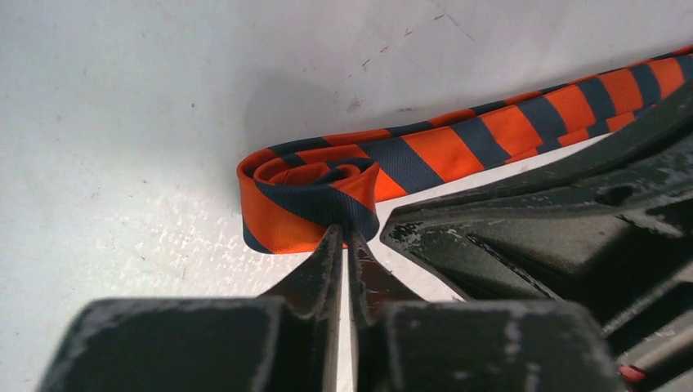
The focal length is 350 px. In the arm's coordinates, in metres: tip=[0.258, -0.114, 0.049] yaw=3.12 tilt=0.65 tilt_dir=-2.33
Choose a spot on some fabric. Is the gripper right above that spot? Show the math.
Fabric: at (316, 180)
Spot straight below the gripper: (307, 202)
Offset right in the picture ≈ -0.004 m
Offset up in the picture ≈ 0.022 m
Picture right, in the arm's axes = (cos(yaw), sin(yaw)) = (cos(3.12), sin(3.12)) = (-1.000, 0.022)
Picture up, in the arm's axes = (-sin(yaw), cos(yaw)) = (-0.022, -1.000)
Move = offset right * picture right + offset up * picture up = -0.004 * (-1.000, 0.022) + 0.022 * (-0.022, -1.000) = (0.004, -0.022) m
Goal = tip + move = (0.258, -0.114) + (0.004, -0.022) = (0.262, -0.136) m
Distance to move = sqrt(0.004^2 + (-0.022)^2) = 0.022 m
Lined up (within 0.02 m)? 0.022 >= 0.02, so no
